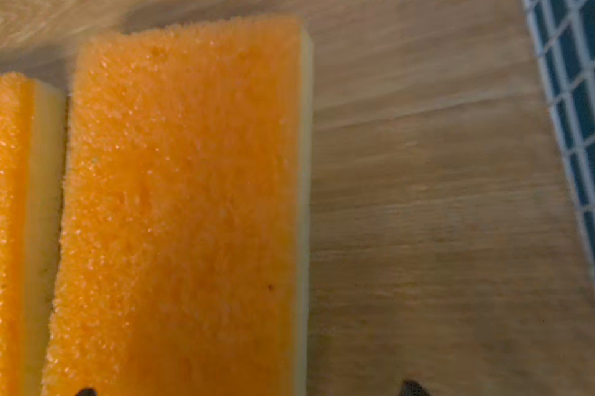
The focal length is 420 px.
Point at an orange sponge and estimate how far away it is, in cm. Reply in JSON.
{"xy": [180, 290], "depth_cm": 11.2}
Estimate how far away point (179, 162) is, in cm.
11.8
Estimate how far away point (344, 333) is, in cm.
12.0
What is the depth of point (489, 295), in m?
0.11
